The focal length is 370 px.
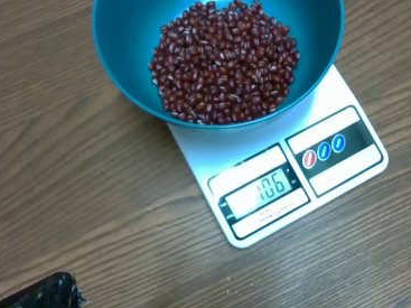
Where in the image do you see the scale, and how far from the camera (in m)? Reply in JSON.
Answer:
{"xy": [345, 165], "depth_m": 0.292}

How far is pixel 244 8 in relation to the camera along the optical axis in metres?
0.312

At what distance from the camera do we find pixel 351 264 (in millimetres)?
285

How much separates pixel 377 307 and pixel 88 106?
1.007 feet

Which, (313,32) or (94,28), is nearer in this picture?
(94,28)

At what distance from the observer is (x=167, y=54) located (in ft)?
0.999

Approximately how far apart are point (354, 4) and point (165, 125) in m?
0.222

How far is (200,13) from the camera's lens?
1.029ft

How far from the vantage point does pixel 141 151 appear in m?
0.334

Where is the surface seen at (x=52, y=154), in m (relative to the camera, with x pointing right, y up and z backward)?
(-0.134, 0.000, -0.345)

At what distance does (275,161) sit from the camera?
0.297 meters

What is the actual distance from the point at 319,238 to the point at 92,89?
0.246 m

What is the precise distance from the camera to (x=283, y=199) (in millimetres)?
291

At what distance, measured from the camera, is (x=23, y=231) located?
1.075 feet

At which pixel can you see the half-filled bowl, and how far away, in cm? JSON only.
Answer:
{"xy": [122, 19], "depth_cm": 28.0}

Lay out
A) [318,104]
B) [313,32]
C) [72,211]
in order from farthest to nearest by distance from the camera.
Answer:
[72,211]
[318,104]
[313,32]

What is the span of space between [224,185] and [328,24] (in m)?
0.146

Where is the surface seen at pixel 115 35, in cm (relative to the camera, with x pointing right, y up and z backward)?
(-6.2, 8.3, -27.0)

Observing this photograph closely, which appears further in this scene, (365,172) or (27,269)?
(27,269)
